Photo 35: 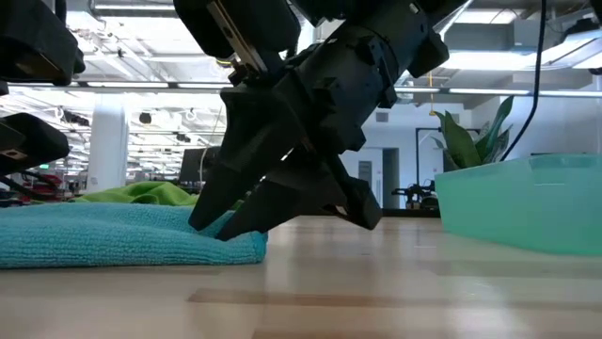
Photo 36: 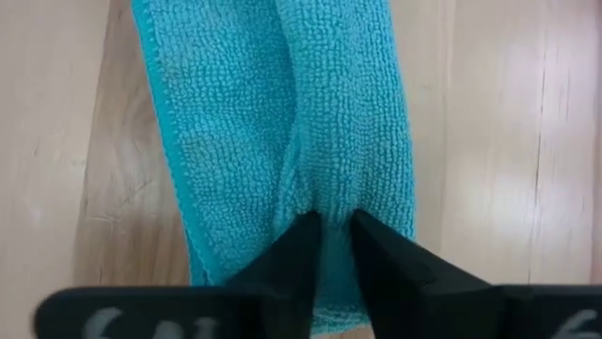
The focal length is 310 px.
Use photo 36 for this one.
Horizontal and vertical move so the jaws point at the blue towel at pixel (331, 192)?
Shift it 1 mm left and 16 mm up.

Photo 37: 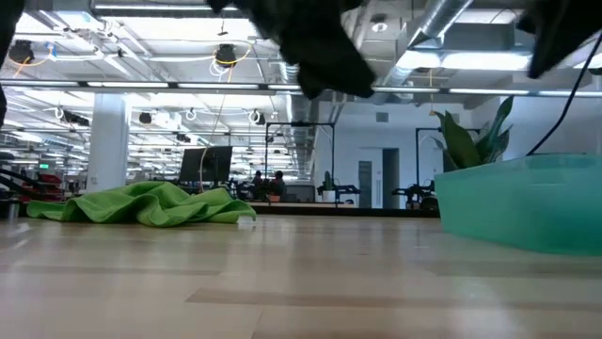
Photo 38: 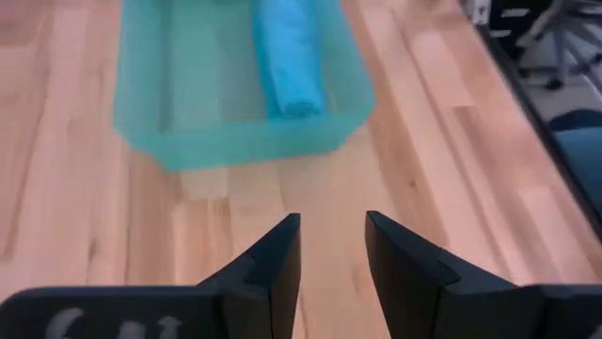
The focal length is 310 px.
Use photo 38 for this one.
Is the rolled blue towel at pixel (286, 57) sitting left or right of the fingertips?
Left, that's it.

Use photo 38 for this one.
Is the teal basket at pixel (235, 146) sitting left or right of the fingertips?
Left, no doubt.

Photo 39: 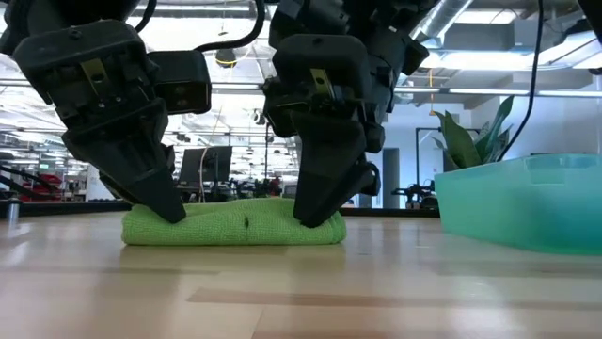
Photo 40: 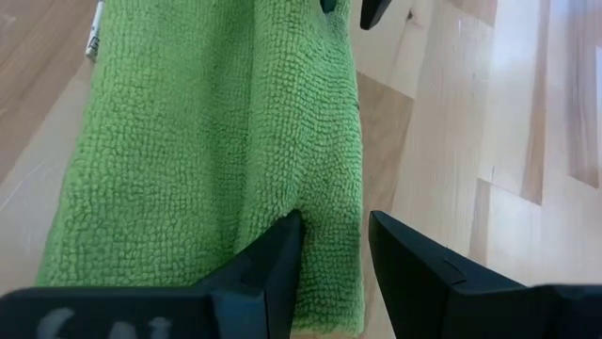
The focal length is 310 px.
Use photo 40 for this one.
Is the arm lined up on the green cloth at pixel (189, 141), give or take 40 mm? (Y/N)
N

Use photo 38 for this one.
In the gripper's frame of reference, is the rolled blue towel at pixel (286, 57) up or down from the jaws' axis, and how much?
Roughly 60 mm up.

